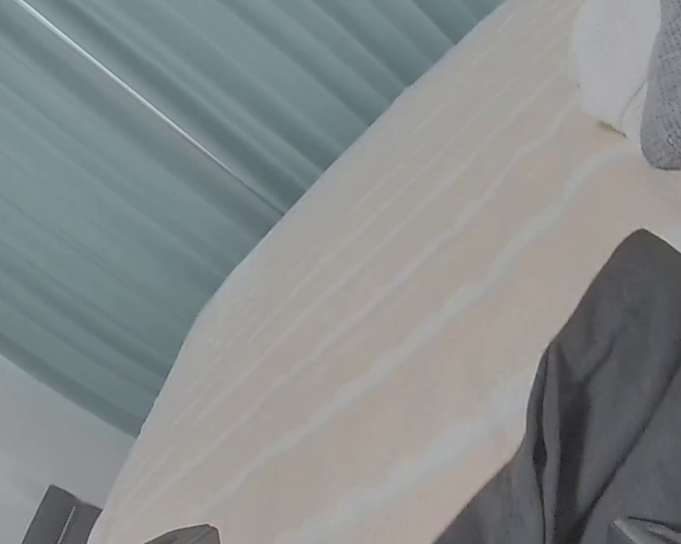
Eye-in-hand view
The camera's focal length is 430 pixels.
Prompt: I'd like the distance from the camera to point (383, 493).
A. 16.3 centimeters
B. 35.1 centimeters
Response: A

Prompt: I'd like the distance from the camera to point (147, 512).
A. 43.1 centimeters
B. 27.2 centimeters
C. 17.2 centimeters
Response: A

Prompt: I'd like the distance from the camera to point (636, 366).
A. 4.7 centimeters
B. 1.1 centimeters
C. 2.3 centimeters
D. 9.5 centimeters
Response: D

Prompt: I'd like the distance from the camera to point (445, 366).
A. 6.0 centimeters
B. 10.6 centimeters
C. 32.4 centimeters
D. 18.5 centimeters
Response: D

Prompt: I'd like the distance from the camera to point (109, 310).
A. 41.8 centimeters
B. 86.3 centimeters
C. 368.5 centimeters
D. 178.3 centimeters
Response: D

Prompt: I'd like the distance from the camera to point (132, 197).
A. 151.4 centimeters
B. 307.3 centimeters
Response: A

